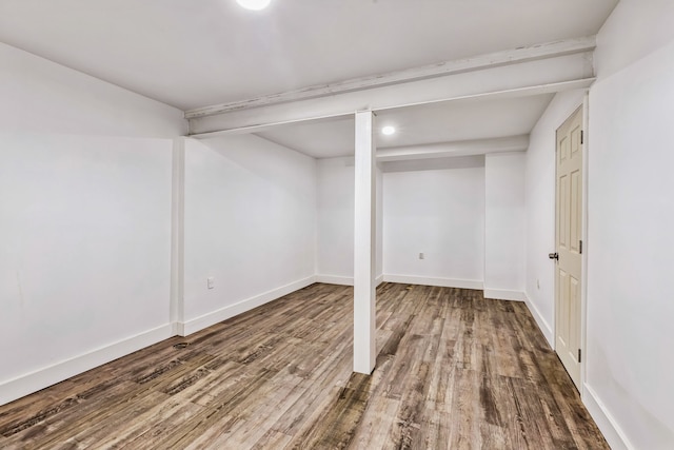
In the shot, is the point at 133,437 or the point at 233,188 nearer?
the point at 133,437

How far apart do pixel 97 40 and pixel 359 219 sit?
2.16m

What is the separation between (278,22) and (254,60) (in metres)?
0.52

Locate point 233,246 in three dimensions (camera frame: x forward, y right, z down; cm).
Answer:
(394, -133, 27)

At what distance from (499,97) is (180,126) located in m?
3.07

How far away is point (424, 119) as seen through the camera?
3.57 metres

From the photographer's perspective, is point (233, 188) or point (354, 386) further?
point (233, 188)

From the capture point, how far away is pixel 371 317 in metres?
2.53

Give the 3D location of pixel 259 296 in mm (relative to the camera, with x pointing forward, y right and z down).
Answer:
(4383, -1104, 1021)

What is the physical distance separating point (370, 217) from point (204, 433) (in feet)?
5.90

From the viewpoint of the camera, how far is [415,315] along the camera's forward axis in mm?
4012

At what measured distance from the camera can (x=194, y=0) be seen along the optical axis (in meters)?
1.61

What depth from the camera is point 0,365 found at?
206 centimetres

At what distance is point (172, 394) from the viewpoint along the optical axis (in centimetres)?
220

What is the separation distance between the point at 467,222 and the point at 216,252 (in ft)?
13.6

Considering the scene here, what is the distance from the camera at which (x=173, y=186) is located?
128 inches

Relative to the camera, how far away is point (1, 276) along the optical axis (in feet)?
6.82

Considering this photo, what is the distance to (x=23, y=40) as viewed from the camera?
2.02 m

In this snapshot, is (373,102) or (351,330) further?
(351,330)

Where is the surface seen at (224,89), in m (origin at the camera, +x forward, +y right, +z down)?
(2.74, -1.00, -1.21)

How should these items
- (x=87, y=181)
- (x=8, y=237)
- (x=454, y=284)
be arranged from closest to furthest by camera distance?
1. (x=8, y=237)
2. (x=87, y=181)
3. (x=454, y=284)

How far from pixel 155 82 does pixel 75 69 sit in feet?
1.77

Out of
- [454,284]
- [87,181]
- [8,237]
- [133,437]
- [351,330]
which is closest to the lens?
[133,437]
